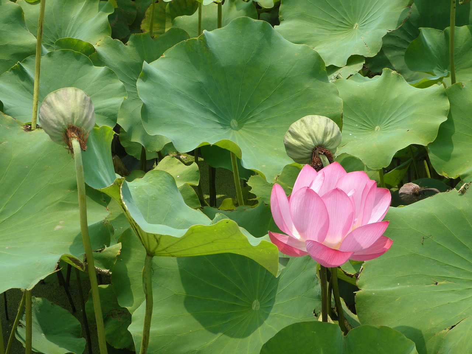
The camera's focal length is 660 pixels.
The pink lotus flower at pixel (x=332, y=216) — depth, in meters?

~0.928 meters.

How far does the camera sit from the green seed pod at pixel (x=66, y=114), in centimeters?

~97.3 centimeters.

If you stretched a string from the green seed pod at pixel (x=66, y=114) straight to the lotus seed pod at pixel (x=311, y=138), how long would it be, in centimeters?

~40.5 centimeters.

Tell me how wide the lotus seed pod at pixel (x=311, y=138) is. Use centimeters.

~8.3 centimeters.

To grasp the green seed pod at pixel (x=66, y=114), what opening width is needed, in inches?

~3.5 inches.

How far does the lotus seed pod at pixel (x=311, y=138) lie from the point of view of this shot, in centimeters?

~111.8 centimeters.

